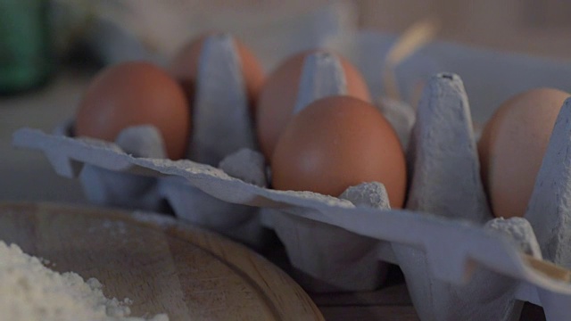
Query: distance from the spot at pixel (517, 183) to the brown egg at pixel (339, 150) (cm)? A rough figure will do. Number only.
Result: 6
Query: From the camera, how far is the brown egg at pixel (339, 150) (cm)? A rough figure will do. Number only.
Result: 36
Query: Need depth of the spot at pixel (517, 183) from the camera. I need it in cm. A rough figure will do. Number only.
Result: 37
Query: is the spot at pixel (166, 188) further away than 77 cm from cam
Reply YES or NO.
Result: NO.
